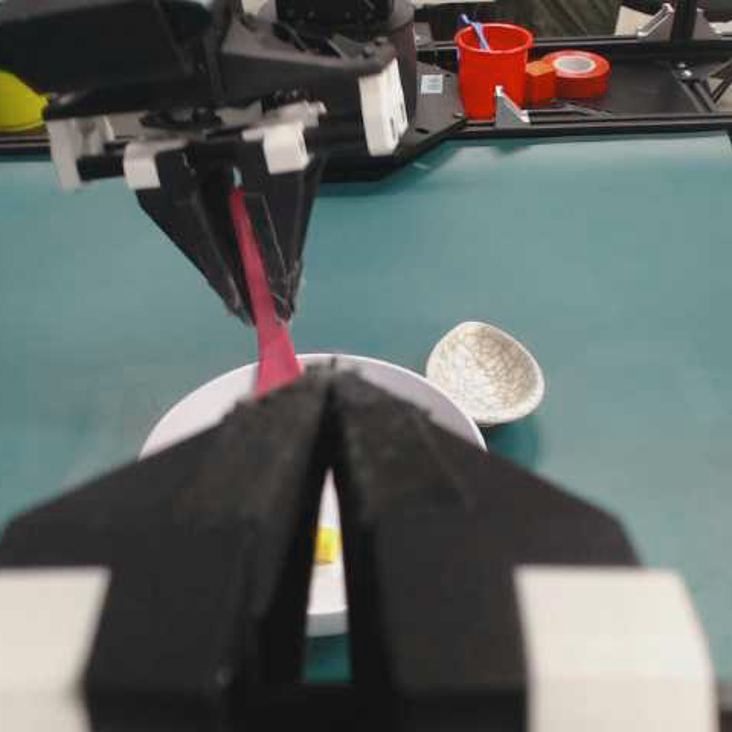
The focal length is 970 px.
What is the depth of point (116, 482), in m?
0.075
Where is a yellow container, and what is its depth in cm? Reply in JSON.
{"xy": [0, 92], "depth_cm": 76.7}
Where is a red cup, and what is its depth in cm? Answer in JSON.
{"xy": [491, 69], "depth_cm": 77.0}
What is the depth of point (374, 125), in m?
0.324
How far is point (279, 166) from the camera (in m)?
0.316
